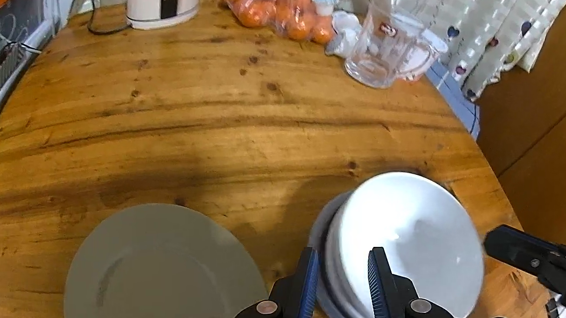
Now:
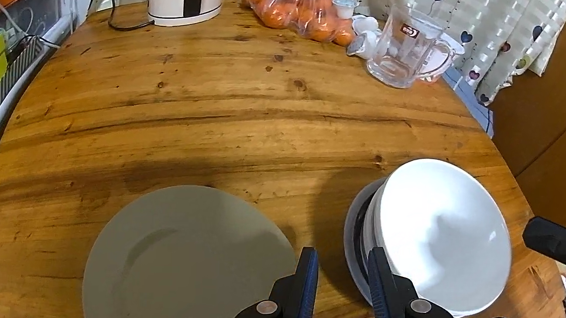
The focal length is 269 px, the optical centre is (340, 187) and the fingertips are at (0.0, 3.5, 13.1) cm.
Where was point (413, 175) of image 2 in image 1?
[378, 189]
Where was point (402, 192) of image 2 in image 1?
[367, 205]
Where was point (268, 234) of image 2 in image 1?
[233, 251]
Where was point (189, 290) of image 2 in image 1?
[164, 304]
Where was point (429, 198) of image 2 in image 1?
[398, 212]
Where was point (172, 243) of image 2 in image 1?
[144, 259]
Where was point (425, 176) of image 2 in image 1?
[391, 189]
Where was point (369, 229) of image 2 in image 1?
[331, 245]
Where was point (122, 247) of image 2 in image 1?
[100, 263]
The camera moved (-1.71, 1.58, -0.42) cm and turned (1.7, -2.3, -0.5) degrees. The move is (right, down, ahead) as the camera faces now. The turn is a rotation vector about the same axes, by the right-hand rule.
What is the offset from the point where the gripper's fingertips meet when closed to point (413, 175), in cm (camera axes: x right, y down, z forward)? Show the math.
In image 1: (378, 189)
Lens distortion: small
With the camera's turn undone = (378, 189) rotated by (-1.7, 2.3, 0.5) degrees = (389, 197)
Parallax in x = 389 - 413 = -24 px
Pixels from centre = 389 - 340 = 49 px
Depth = (focal length * move right - pixels from centre * move ahead) / parallax = (269 * (-1.71) - 49 * (-0.42)) / (-24) = (-459.99 - (-20.58)) / (-24) = -439.41 / (-24) = 18.3 cm
Right of the camera = (x - centre x) * depth / focal length = (413 - 340) * 18.3 / 269 = 5.0 cm
Down from the camera = (y - centre y) * depth / focal length = (175 - 187) * 18.3 / 269 = -0.8 cm
Offset = (right, down, depth) - fingertips = (5.0, -0.8, 18.3) - (0.0, 3.5, 13.1) = (5.0, -4.3, 5.2) cm
Would the fingertips close on that exact spot? no
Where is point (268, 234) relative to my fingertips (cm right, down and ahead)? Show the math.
In image 1: (233, 251)
Lens distortion: too large to triangulate
Depth by eye: about 16.8 cm
Right of the camera: about -4.7 cm
Down from the camera: about 3.0 cm
Offset = (right, down, depth) - fingertips = (-4.7, 3.0, 16.8) - (0.0, 3.5, 13.1) = (-4.7, -0.5, 3.7) cm
Would the fingertips close on that exact spot? no
